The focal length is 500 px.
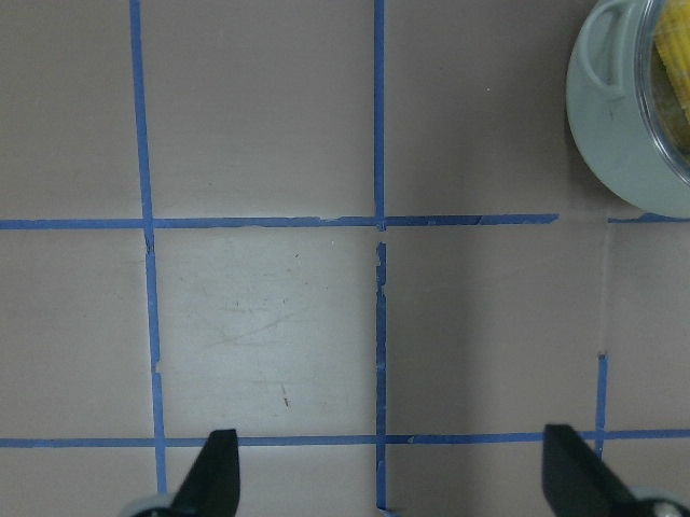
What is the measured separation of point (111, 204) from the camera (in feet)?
1.70

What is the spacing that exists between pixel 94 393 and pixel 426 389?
14.23 inches

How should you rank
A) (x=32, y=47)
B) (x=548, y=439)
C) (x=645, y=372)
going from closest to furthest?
1. (x=548, y=439)
2. (x=32, y=47)
3. (x=645, y=372)

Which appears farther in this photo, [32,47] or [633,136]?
[32,47]

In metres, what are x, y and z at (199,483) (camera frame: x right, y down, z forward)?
(-0.034, 0.052, 0.116)

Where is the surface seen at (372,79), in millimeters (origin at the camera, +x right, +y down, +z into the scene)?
(25, -183, 505)

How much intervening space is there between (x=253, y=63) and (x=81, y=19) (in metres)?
0.17

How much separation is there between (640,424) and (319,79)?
511 millimetres

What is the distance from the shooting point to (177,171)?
20.25 inches

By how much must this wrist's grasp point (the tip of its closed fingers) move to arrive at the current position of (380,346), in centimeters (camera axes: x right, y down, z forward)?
(2.2, 3.5, 37.9)

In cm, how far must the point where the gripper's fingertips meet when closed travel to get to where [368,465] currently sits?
43.2

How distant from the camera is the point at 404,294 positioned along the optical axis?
0.53 m

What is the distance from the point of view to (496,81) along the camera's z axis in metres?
0.51

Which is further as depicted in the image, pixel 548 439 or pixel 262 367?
pixel 262 367

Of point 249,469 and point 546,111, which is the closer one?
point 546,111

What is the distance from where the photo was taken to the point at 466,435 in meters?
0.55

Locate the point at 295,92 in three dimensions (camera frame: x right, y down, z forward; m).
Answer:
(-0.053, -0.171, 0.506)

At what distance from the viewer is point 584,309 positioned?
1.759 ft

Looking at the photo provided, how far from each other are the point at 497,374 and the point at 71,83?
536 mm

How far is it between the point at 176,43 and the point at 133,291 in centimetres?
25.7

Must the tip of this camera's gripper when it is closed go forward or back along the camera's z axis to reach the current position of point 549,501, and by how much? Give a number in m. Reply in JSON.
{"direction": "back", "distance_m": 0.018}

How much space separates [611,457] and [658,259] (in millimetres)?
226

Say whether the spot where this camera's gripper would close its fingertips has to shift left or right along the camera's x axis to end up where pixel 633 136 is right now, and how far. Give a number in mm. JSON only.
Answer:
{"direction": "right", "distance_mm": 222}

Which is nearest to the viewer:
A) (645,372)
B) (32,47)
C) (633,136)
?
(633,136)

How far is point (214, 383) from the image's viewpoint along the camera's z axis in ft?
1.78

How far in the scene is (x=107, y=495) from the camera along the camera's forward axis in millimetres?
557

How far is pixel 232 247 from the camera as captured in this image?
524mm
